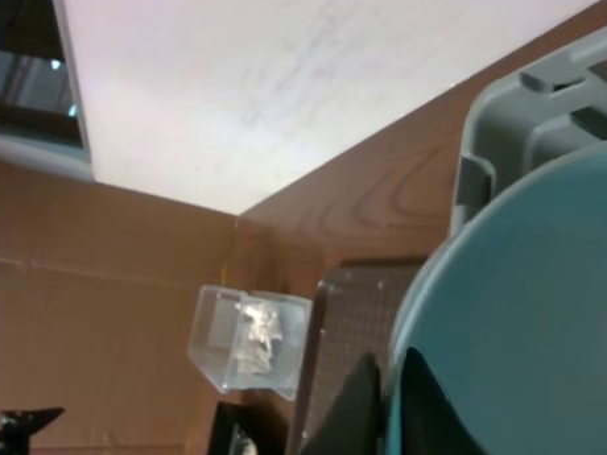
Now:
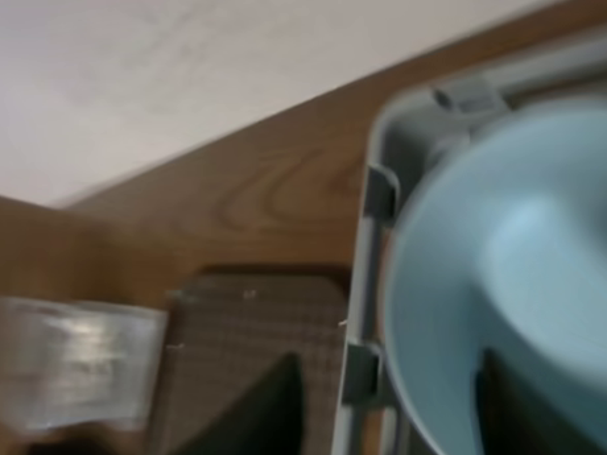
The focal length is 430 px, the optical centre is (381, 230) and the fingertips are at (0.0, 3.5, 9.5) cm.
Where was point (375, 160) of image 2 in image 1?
[467, 149]
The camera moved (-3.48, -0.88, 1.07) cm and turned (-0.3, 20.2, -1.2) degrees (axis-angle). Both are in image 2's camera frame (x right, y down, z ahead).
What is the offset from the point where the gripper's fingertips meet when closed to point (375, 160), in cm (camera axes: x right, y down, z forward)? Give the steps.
Match in image 1: (467, 149)
Lens distortion: small
With the camera's turn undone = (467, 149) rotated by (0.3, -20.2, 1.2) degrees = (315, 148)
Parallax in x = 315 − 375 = -60 px
Pixels from centre = 315 − 381 = -66 px
Depth = (focal length × move right − pixels from centre × move ahead) / parallax = (430 × (-3.48) − (-66) × 1.07) / (-60) = (-1496.4 − (-70.62)) / (-60) = -1425.78 / (-60) = 23.8 cm
Right of the camera = (x − centre x) × depth / focal length = (375 − 381) × 23.8 / 430 = -0.3 cm
Down from the camera = (y − centre y) × depth / focal length = (160 − 230) × 23.8 / 430 = -3.9 cm
From the fingertips = (right, down, depth) − fingertips = (-0.3, -3.9, 23.8) − (0.0, 3.5, 9.5) = (-0.3, -7.4, 14.3) cm
Is that point where the fingertips would close? no
